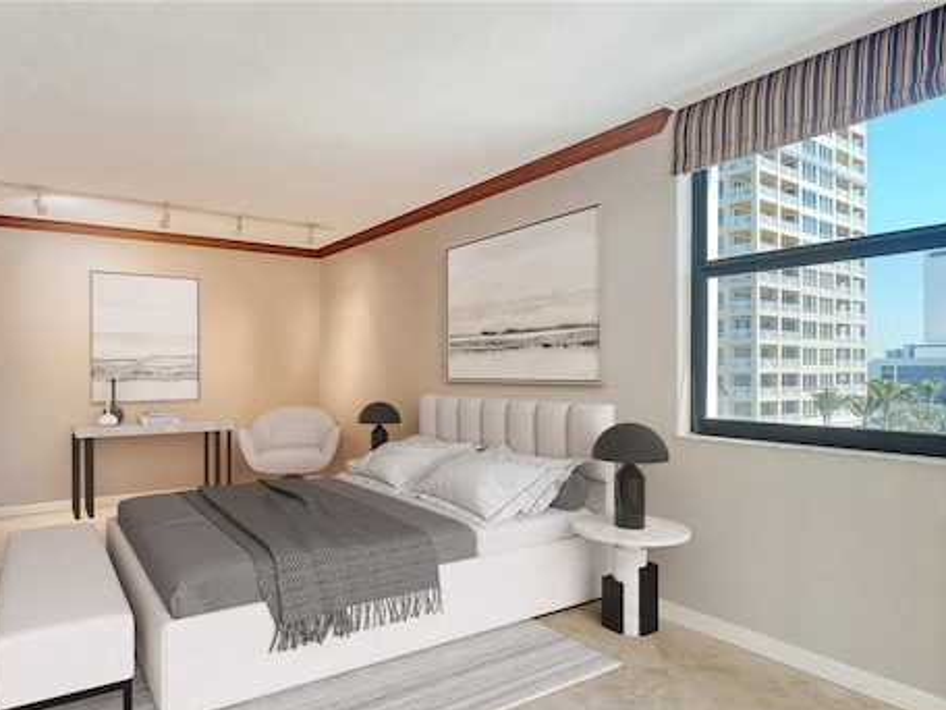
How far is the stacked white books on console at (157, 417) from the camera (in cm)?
555.5
